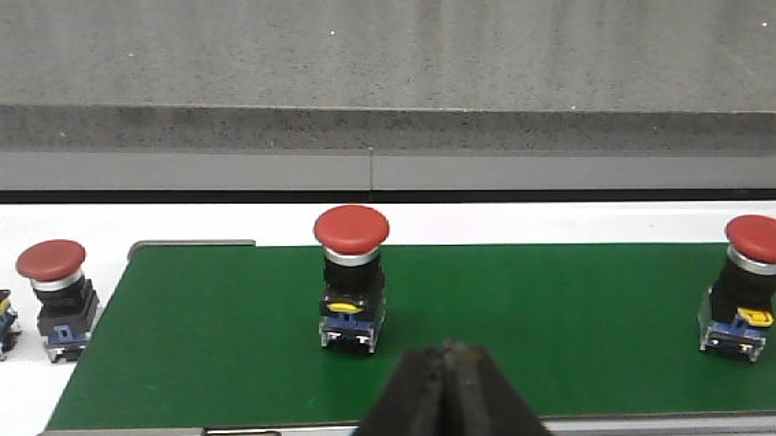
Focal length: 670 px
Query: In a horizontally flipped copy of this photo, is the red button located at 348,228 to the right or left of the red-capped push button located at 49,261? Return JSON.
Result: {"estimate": "left"}
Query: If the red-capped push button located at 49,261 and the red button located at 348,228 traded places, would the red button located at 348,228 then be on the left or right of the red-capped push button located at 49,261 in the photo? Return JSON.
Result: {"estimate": "left"}
